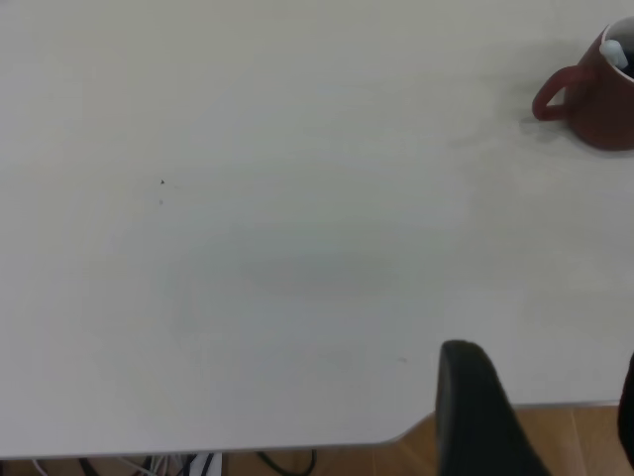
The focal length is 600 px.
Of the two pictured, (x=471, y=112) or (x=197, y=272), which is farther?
(x=471, y=112)

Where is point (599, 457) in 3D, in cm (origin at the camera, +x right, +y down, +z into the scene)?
(55.1, 42.5, 122.4)

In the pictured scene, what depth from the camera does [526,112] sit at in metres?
0.566

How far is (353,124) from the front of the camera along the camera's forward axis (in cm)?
56.4

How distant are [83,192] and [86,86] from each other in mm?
118

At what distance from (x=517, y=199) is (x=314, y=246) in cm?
18.1

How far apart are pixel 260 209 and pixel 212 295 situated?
0.086 meters

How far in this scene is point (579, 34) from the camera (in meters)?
0.605

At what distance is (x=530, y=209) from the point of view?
523mm

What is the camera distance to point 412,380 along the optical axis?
1.519 feet

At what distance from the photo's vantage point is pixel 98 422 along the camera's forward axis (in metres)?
0.454

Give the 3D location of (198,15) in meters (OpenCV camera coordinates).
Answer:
(-0.128, -0.235, 0.624)

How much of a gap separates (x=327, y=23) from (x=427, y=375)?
14.41 inches

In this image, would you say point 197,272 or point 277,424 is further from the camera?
point 197,272

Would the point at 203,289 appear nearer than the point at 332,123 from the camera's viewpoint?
Yes

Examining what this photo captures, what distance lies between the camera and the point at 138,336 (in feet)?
1.580

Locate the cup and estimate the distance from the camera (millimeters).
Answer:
[599,99], 499 millimeters

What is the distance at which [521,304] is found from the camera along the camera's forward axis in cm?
48.7
